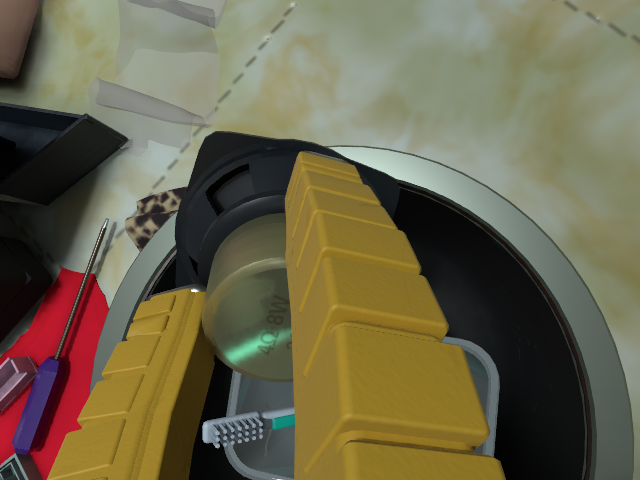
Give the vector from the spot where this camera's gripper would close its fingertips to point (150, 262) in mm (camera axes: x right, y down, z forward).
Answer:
(-72, -4, 75)

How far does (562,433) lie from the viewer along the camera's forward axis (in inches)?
7.71

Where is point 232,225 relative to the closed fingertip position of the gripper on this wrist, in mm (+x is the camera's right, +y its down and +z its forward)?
(-16, -20, -5)

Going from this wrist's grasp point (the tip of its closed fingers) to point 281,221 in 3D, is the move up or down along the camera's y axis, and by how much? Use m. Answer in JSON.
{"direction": "up", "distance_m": 0.021}

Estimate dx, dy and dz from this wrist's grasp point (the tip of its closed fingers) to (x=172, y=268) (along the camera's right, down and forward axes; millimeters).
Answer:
(-63, -1, 82)

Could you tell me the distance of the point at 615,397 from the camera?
16.8cm

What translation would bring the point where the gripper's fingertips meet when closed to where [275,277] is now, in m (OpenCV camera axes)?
(-0.001, -0.005, -0.025)

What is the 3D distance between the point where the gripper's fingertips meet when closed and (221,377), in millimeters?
197

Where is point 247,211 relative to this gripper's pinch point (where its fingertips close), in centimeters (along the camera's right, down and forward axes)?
(-1.1, -2.4, -0.7)

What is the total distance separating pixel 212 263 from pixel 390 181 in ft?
0.220

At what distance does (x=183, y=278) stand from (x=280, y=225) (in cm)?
6.2

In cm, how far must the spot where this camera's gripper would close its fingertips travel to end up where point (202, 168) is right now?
4.9

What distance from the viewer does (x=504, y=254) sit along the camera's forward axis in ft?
0.642

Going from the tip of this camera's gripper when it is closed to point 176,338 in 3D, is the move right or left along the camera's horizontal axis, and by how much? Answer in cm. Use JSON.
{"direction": "left", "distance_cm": 2.8}

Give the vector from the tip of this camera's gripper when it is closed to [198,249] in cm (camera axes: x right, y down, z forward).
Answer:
(-3.0, -1.2, 0.8)

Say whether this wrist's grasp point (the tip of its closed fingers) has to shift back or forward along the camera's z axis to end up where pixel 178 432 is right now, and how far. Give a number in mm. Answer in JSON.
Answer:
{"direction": "back", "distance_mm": 41}

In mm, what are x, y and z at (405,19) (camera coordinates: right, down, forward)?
(67, -172, 344)

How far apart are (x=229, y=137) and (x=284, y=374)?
7.7 centimetres

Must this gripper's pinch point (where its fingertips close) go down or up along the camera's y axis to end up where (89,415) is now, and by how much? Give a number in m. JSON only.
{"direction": "down", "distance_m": 0.025}

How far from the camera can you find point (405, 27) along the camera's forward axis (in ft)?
1.126
